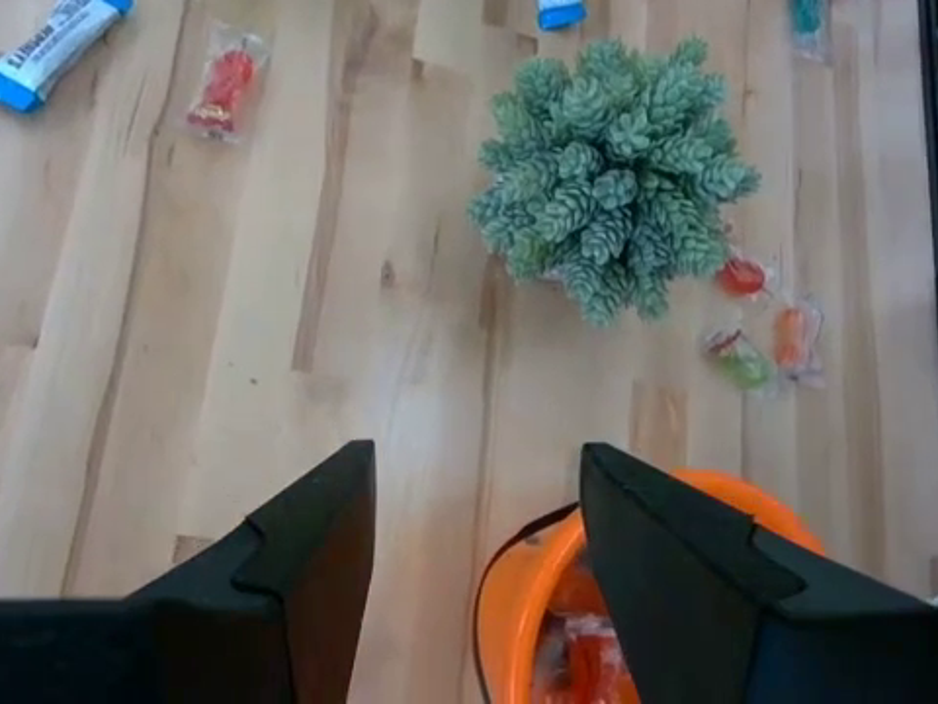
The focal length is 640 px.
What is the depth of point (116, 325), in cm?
34.1
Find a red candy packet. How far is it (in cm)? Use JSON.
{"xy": [237, 49], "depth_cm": 38.7}
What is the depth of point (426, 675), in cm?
35.0
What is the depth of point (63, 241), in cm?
34.1
